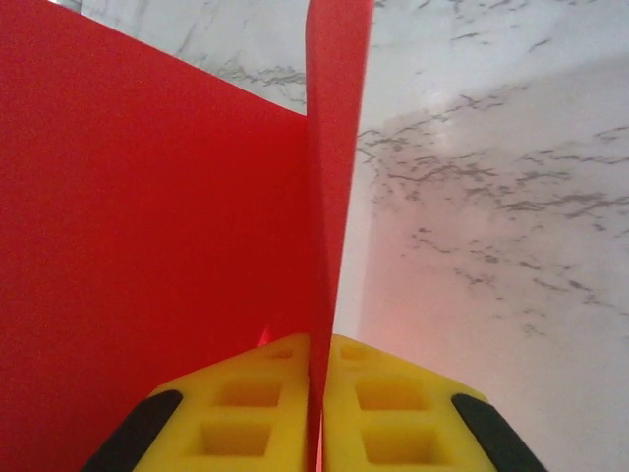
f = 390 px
The estimated depth of the surface at (570,159) from the camera is 9 cm.
The estimated depth of the surface at (427,168) from the camera is 12 cm.
The estimated depth of the surface at (357,162) from the camera is 13 cm.
The estimated depth of the surface at (573,367) from the camera is 9 cm.
The estimated depth of the surface at (240,19) from the camera is 20 cm.
